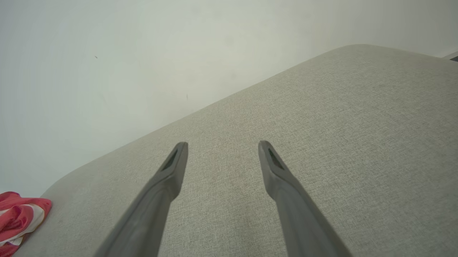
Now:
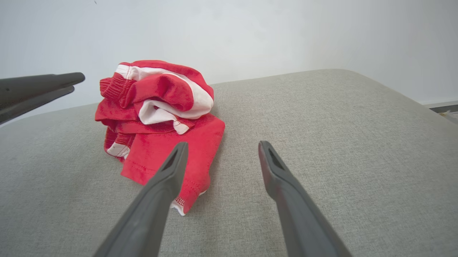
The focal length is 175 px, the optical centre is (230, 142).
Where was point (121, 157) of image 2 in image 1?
hidden
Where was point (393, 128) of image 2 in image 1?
[426, 102]
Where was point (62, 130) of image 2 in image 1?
[95, 183]
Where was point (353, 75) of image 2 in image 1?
[363, 49]
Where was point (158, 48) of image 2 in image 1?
[160, 81]
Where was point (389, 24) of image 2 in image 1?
out of view
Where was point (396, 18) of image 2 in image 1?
out of view
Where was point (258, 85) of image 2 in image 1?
[263, 90]
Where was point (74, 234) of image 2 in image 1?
out of view
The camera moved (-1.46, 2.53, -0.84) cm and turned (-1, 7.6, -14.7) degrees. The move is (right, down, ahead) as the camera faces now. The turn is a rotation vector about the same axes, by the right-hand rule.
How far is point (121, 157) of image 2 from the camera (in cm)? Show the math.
In image 1: hidden, so can't triangulate
Estimated depth ≈ 24.3 cm
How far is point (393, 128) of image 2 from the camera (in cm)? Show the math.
In image 1: (426, 102)
Lens distortion: too large to triangulate
Estimated depth ≈ 23.4 cm
